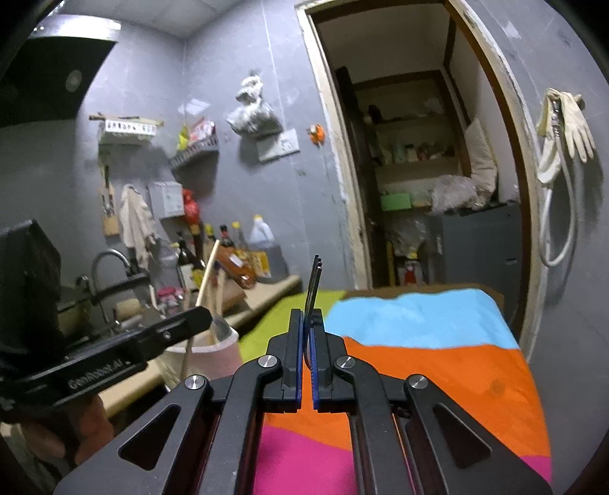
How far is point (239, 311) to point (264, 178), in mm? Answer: 521
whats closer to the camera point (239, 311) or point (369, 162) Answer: point (239, 311)
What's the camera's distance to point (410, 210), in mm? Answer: 1783
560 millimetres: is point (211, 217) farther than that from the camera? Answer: yes
